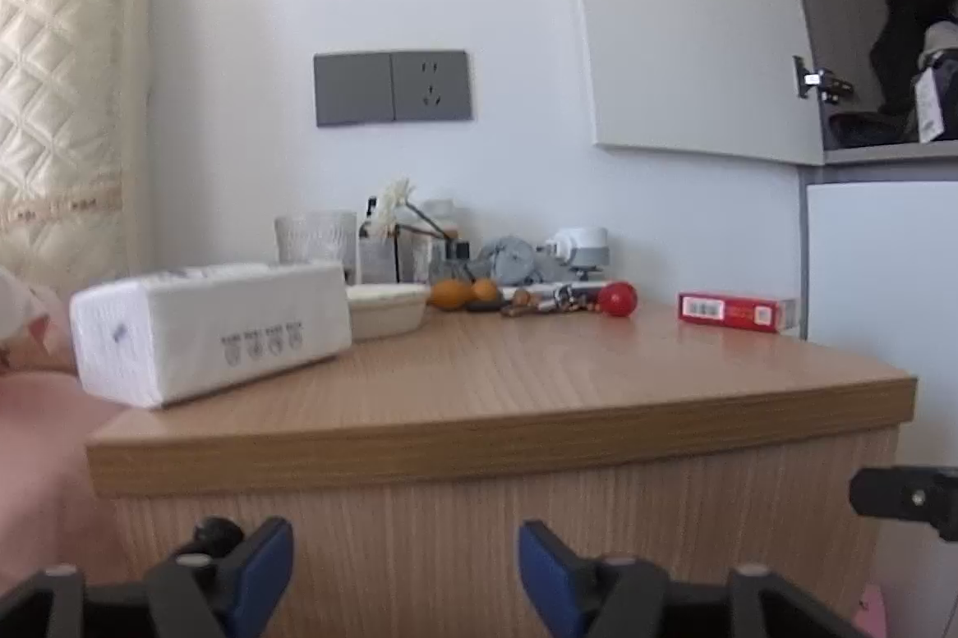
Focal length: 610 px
Which direction should the white plastic-wrapped tissue pack seen at (212, 336) be pushed, toward the camera or away from the camera, so it ends up the same distance from the lens as the small red ball seen at (619, 298)?
Answer:
away from the camera
Pulled directly away from the camera, would the small red ball seen at (619, 298) lead the way ahead of the white plastic-wrapped tissue pack seen at (212, 336)?
Answer:
yes
Someone facing the camera is told to glance toward the flat red cardboard box seen at (733, 312). With 12 o'clock straight ahead, should they glance nearer 3 o'clock or 9 o'clock?
Answer:
9 o'clock
